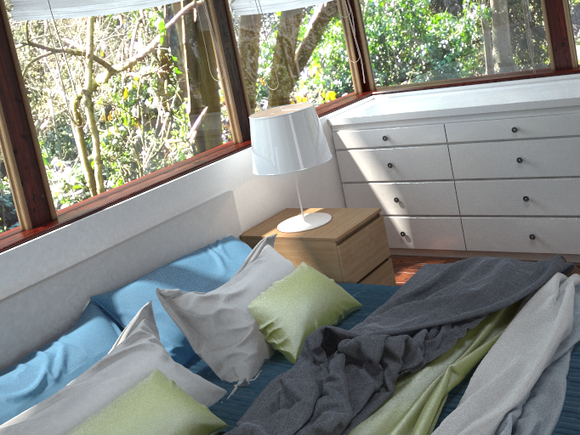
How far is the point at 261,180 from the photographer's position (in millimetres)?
4012

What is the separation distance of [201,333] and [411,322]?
797mm

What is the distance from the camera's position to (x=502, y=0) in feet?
14.2

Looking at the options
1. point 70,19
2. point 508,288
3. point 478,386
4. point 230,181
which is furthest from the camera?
point 230,181

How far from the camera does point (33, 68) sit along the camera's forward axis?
304 centimetres

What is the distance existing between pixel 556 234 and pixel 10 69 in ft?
9.13

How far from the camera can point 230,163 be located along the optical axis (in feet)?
12.5

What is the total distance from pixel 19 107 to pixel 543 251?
2709 mm

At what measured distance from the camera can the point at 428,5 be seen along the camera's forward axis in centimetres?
462

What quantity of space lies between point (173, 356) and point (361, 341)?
874 millimetres

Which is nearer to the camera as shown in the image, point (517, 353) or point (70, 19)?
point (517, 353)

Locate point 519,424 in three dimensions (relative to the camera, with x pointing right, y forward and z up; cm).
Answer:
(62, 213, -56)

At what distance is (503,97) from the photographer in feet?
13.2

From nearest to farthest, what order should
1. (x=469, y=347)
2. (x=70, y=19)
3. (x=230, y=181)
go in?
(x=469, y=347) → (x=70, y=19) → (x=230, y=181)

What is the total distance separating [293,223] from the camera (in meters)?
3.79

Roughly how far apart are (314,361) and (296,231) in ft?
3.93

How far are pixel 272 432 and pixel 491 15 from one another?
313 cm

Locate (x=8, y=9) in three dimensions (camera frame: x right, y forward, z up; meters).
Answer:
(-1.15, 2.93, 0.84)

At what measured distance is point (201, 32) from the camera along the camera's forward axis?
382cm

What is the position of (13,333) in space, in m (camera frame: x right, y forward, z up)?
(-1.01, 2.83, -0.42)

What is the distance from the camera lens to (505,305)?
2.69 meters

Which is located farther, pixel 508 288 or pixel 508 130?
pixel 508 130
